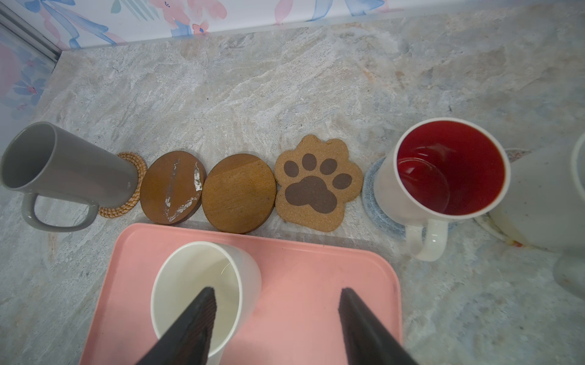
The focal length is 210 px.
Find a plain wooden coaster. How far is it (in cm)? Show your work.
Location: (240, 184)
Edge pixels: (232, 232), (245, 154)
Span in the image = sqrt((245 - 232)^2 + (232 - 154)^2) = 79 px
Physical span: about 10.6 cm
Distance from the camera = focal length * physical span / span in the image = 210 * 10.6 / 79 = 28.2 cm
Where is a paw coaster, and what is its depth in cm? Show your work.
Location: (320, 180)
Edge pixels: (274, 169), (359, 193)
Span in the image = sqrt((359 - 274)^2 + (193 - 169)^2) = 88 px
Physical span: about 11.6 cm
Distance from the camera = focal length * physical span / span in the image = 210 * 11.6 / 88 = 27.7 cm
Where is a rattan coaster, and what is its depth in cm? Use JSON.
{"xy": [106, 212], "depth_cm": 33.4}
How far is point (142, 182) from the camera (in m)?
0.33
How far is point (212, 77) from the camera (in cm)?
37.3
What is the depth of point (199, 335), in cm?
7.6
